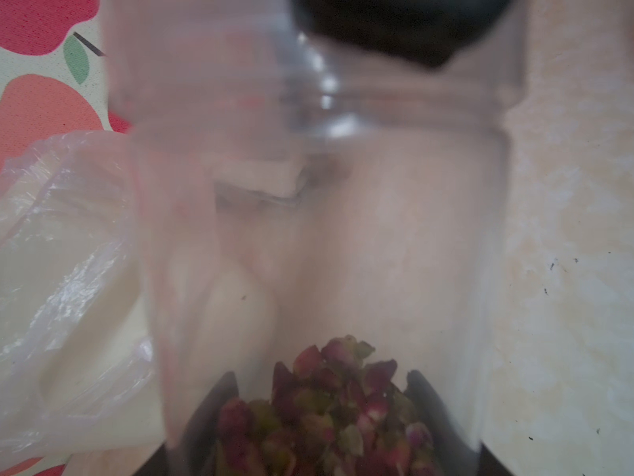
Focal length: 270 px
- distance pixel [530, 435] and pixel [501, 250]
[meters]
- About 0.146 m.
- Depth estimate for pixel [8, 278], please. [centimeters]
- 13.9 cm.
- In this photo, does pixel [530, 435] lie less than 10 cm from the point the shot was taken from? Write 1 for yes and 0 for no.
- 0
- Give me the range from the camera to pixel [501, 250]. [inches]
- Close to 10.5 in.
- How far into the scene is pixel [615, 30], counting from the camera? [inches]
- Estimated at 12.5 in.
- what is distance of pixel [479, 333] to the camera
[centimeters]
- Pixel [479, 333] sits about 23.5 cm away.
